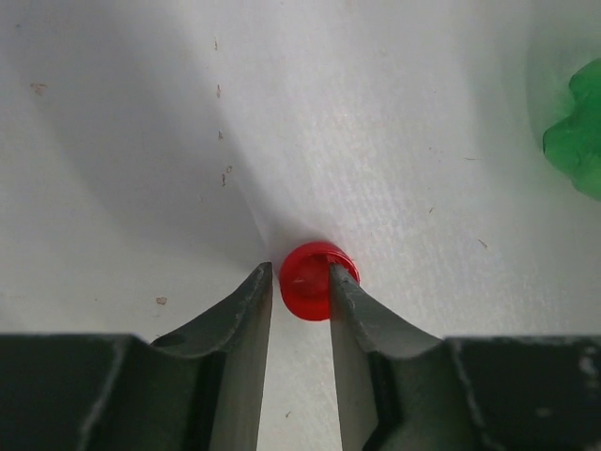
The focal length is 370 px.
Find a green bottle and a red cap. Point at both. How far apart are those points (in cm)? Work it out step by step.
Green bottle: pixel (573, 141), depth ~ 14.3 cm
Red cap: pixel (305, 268), depth ~ 15.3 cm
Gap in the image plane ~ 11.7 cm
Depth gap = 15.3 - 14.3 = 1.0 cm
Distance = sqrt(gap in the image plane**2 + depth gap**2) = sqrt(11.7**2 + 1.0**2) = 11.7 cm
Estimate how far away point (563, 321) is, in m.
0.200
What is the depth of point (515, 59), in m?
0.147
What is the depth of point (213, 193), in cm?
14.2
